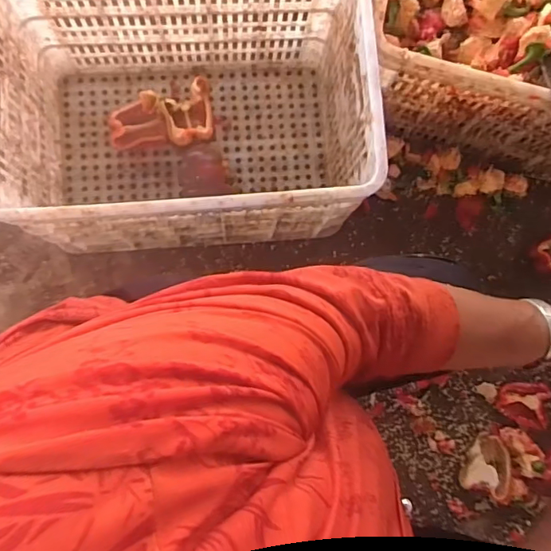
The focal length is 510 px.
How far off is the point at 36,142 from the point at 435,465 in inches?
35.08

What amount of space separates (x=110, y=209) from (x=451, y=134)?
63.7 centimetres

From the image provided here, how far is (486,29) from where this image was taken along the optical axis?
0.837 m

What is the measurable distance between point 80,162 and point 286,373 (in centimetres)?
83.5

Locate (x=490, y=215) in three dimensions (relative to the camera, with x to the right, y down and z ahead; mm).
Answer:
(427, -120, 1016)

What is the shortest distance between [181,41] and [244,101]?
158 millimetres

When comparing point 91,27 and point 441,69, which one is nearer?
point 441,69

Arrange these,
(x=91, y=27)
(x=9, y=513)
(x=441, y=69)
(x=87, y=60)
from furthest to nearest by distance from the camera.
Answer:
(x=87, y=60) > (x=91, y=27) > (x=441, y=69) > (x=9, y=513)

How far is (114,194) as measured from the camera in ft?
3.066

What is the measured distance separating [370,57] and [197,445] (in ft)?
2.198

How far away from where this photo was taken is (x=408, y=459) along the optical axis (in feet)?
3.074

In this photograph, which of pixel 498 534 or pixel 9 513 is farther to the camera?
pixel 498 534

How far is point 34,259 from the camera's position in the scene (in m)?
0.918

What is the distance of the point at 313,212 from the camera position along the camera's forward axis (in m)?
0.786

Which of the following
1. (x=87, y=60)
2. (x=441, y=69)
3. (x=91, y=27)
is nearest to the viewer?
(x=441, y=69)

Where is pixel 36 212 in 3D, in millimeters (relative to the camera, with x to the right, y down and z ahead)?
(-297, -79, 635)

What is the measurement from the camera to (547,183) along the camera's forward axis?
3.384 feet

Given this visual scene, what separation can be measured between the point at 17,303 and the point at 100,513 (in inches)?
34.03

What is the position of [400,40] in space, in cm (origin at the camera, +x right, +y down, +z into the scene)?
(21.2, -39.9, 86.6)

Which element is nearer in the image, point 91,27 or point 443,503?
point 91,27

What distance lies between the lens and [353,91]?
78.3 centimetres

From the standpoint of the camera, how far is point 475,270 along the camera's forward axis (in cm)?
102.8

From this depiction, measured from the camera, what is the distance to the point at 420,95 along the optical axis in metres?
0.839
